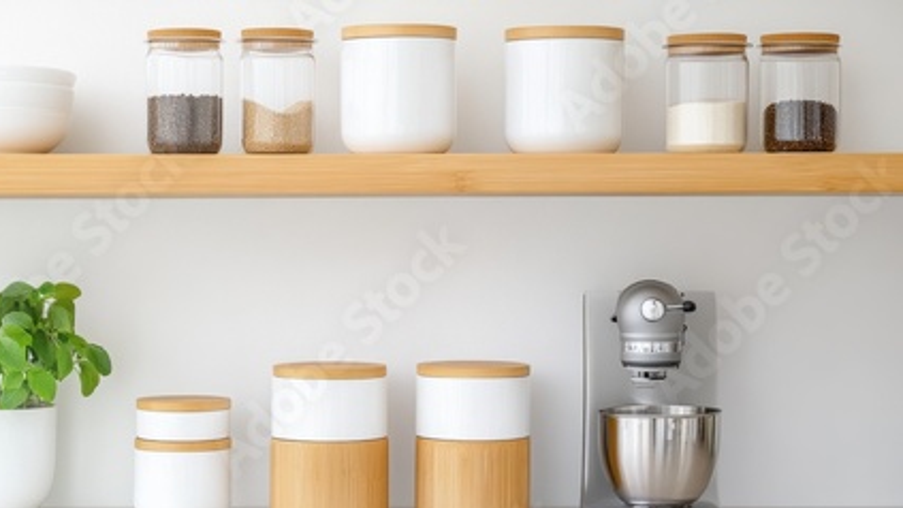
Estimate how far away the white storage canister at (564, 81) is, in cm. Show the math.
Edges: (562, 25), (562, 153)
True span ≈ 16.4 cm
Span in pixels = 153 − 25 = 128 px
Focal length ≈ 1640 px
Depth = focal length × true span / span in pixels = 1640 × 16.4 / 128 = 210.1 cm
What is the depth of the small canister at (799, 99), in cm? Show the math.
Edges: (799, 31), (799, 152)
True span ≈ 15.7 cm
Span in pixels = 152 − 31 = 121 px
Depth = focal length × true span / span in pixels = 1640 × 15.7 / 121 = 212.8 cm
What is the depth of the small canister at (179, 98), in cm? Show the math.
Edges: (184, 27), (183, 154)
True span ≈ 16.6 cm
Span in pixels = √((184 − 183)² + (154 − 27)²) = 127 px
Depth = focal length × true span / span in pixels = 1640 × 16.6 / 127 = 214.4 cm
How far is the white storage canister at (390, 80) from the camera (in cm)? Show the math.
Edges: (397, 24), (397, 152)
True span ≈ 16.5 cm
Span in pixels = 152 − 24 = 128 px
Depth = focal length × true span / span in pixels = 1640 × 16.5 / 128 = 211.4 cm
